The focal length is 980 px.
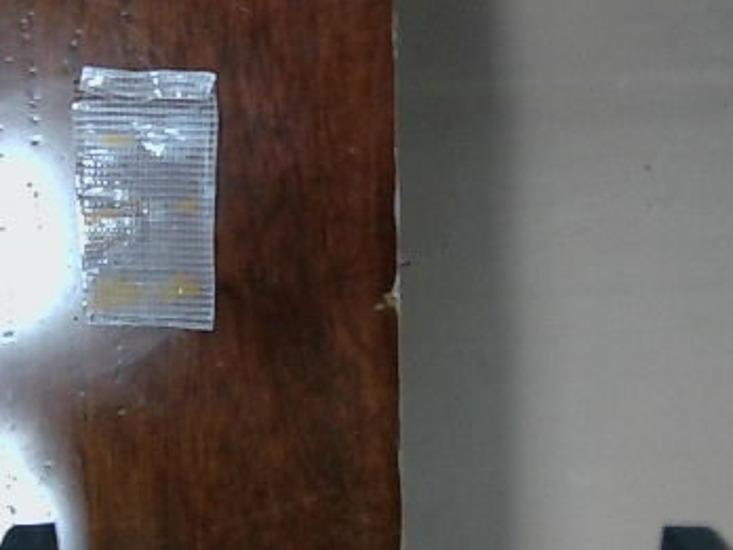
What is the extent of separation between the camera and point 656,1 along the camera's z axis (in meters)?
0.425

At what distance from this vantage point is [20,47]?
21.2cm

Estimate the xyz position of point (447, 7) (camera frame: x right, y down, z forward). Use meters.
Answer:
(0.034, -0.114, 0.419)

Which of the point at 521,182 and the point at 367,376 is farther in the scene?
the point at 521,182

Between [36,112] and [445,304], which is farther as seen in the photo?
[445,304]

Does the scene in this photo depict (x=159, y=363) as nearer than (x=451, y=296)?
Yes

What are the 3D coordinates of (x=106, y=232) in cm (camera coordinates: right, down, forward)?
(-6.0, -1.0, 22.2)

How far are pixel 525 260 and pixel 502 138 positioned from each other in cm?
5.5

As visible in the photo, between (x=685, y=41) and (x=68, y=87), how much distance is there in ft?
0.988

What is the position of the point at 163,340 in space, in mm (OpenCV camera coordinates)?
(-48, 16, 229)

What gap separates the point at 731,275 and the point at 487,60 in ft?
0.477

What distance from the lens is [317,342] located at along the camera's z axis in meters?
0.232

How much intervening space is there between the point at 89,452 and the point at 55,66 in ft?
0.303

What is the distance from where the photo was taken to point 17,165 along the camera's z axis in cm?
21.7

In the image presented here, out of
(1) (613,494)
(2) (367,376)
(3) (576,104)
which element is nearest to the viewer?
(2) (367,376)

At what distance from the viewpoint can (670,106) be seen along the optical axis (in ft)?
1.428

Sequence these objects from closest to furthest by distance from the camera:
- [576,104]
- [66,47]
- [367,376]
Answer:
[66,47], [367,376], [576,104]

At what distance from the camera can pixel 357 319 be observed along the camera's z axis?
0.231 metres

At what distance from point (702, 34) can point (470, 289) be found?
0.146 meters

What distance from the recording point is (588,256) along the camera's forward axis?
0.446m

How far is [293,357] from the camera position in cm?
23.2

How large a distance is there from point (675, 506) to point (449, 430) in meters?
0.111

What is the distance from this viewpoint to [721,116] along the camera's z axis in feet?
1.439
